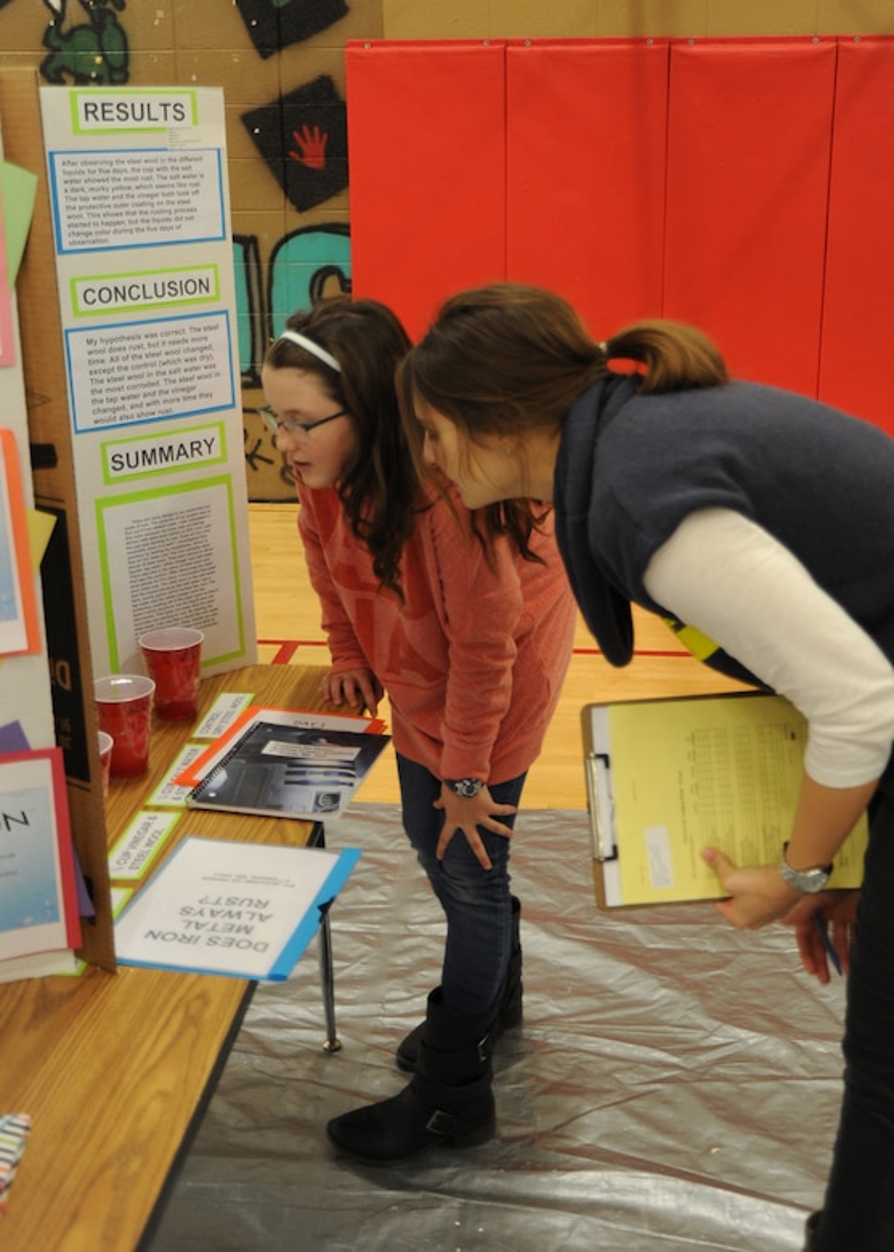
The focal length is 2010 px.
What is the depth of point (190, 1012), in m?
1.89
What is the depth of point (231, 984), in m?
1.93
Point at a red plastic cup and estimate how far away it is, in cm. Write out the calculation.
Position in the image: (125, 719)
Opposite edges: (121, 674), (132, 777)
Size in the image = √((132 - 121)² + (777 - 674)²) = 104 px
Real size ≈ 11.7 cm
Depth = focal length × real size / size in the image = 2010 × 11.7 / 104 = 226.1 cm
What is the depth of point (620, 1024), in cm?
271.6
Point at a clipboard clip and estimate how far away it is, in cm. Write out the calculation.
Position in the image: (601, 806)
Opposite edges: (596, 753), (605, 859)
Size in the image = √((605 - 596)² + (859 - 753)²) = 106 px
Real size ≈ 10.4 cm
Depth = focal length × real size / size in the image = 2010 × 10.4 / 106 = 197.2 cm
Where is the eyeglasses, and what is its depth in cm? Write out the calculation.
Position in the image: (294, 424)
Opposite edges: (265, 422), (347, 414)
Size in the image = √((347 - 265)² + (422 - 414)²) = 82 px
Real size ≈ 9.5 cm
Depth = focal length × real size / size in the image = 2010 × 9.5 / 82 = 232.9 cm
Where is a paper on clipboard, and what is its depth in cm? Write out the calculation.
Position in the image: (692, 792)
Opposite edges: (589, 811), (865, 821)
Size in the image = √((865 - 589)² + (821 - 811)²) = 276 px
Real size ≈ 27.2 cm
Depth = focal length × real size / size in the image = 2010 × 27.2 / 276 = 198.1 cm
